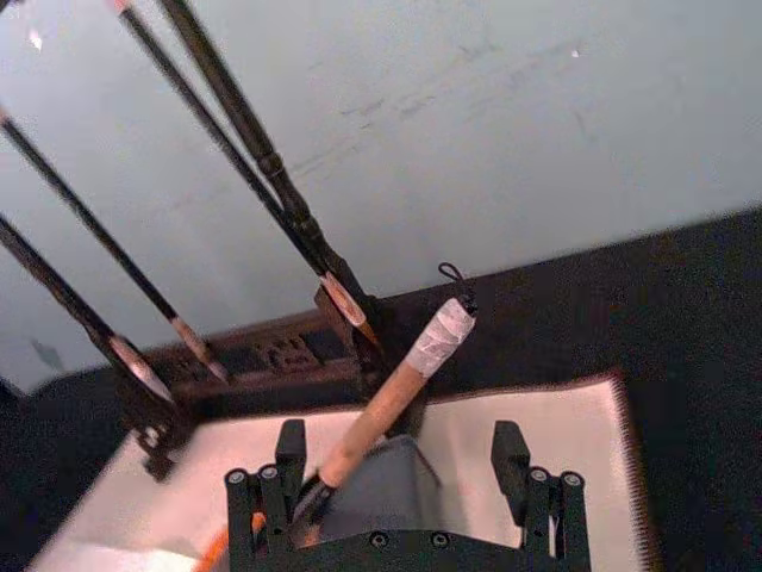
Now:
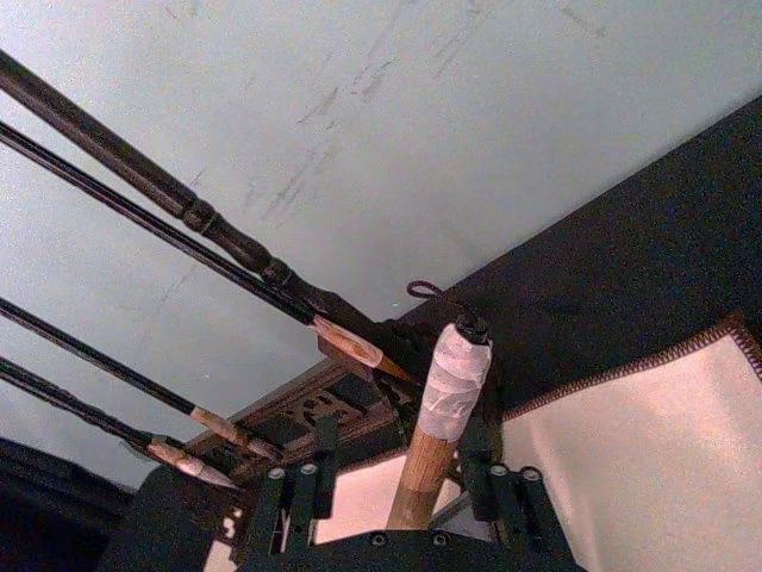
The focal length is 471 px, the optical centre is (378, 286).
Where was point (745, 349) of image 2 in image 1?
[615, 393]
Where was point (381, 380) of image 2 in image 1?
[356, 339]
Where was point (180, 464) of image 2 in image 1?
[133, 365]
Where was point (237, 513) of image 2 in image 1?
[162, 426]
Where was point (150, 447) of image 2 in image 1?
[112, 341]
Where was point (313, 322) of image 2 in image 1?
[325, 275]
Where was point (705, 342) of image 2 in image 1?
[591, 382]
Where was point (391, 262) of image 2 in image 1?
[368, 255]
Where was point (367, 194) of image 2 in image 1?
[372, 192]
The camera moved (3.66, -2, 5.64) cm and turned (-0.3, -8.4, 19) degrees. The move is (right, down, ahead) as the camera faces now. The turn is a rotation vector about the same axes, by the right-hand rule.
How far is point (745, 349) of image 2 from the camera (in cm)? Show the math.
Same point in image 1: (615, 393)
Lens distortion: small
Corrected for the turn = (615, 393) rotated by (0.3, 8.4, -19) degrees = (733, 298)
Parallax in y = 298 - 349 = -51 px
Pixels from centre = 298 - 286 = 12 px
Depth = (focal length * move down - pixels from centre * move ahead) / parallax = (471 * (-2) - 12 * 5.64) / (-51) = (-942 - 67.68) / (-51) = -1009.68 / (-51) = 19.8 cm
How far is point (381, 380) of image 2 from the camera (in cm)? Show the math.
Same point in image 1: (356, 339)
Lens distortion: small
Corrected for the turn = (356, 339) rotated by (0.3, 8.4, -19) degrees = (442, 330)
Parallax in x = 442 - 381 = 61 px
Pixels from centre = 442 - 378 = 64 px
Depth = (focal length * move right - pixels from centre * move ahead) / parallax = (471 * 3.66 - 64 * 5.64) / 61 = (1723.86 - 360.96) / 61 = 1362.9 / 61 = 22.3 cm
